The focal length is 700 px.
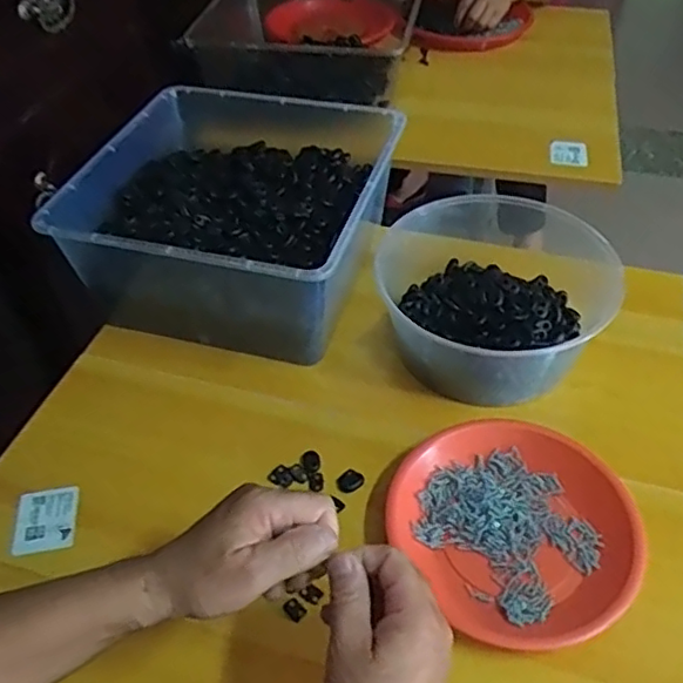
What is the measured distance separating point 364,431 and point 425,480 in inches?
3.30

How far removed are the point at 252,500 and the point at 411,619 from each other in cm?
11.6

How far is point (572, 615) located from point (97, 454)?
408 millimetres

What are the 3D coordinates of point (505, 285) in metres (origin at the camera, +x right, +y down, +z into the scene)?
(0.170, -0.058, 0.725)

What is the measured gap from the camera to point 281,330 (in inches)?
26.97

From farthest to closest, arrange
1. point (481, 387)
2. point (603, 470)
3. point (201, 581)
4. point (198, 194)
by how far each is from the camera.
point (198, 194) → point (481, 387) → point (603, 470) → point (201, 581)

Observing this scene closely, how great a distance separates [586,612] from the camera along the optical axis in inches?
20.04

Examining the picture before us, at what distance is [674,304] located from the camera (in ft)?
2.486

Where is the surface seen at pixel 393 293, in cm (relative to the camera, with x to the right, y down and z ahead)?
(5.7, -5.2, 75.9)

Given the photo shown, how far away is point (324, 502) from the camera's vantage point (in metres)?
0.442

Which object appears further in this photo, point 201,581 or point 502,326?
point 502,326

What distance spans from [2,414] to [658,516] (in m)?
0.699

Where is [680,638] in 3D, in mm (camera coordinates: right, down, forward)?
(249, 219, 515)

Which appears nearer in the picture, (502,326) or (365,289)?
(502,326)

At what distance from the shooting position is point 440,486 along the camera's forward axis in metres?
0.595

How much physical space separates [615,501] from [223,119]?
0.616m

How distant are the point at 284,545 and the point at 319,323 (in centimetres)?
28.8

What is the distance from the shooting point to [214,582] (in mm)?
402

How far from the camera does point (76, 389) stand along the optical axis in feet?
2.159

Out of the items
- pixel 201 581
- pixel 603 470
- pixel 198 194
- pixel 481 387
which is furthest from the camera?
pixel 198 194

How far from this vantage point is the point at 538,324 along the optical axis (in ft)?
2.235

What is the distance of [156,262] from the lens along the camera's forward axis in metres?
0.622
